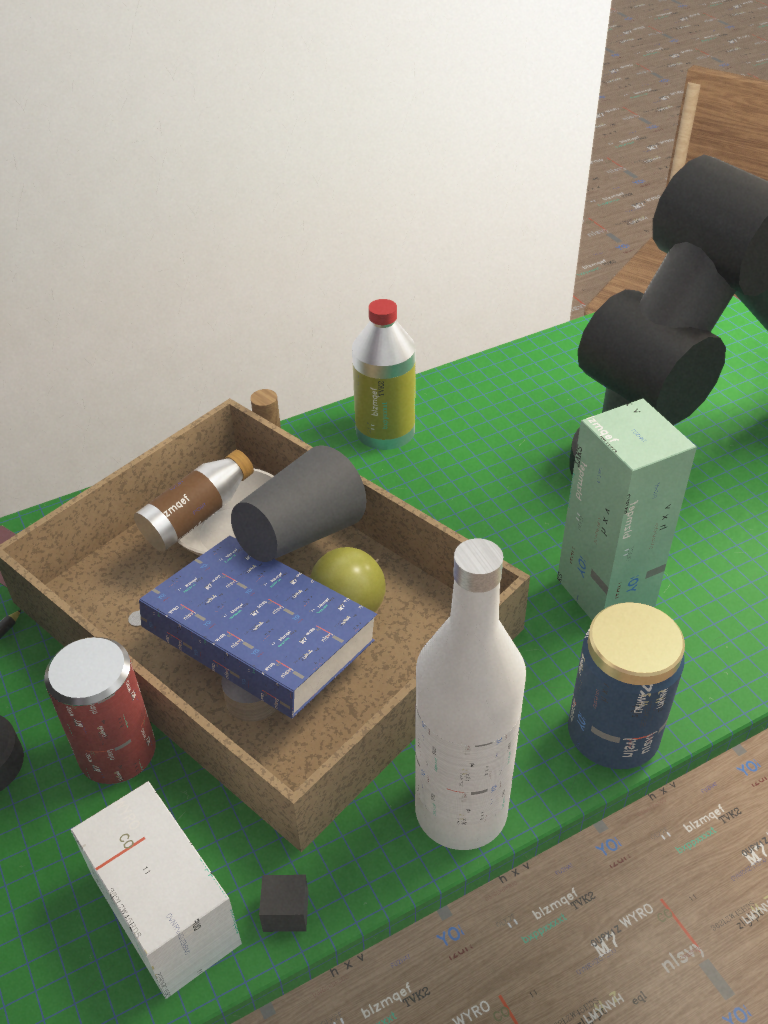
The depth of the box located at (158, 888) is 70.8 centimeters.
The estimated distance from point (572, 221) to the box located at (158, 888) is 125.0 centimeters.
The range from the camera to the can located at (101, 709) is 78.0 centimeters.
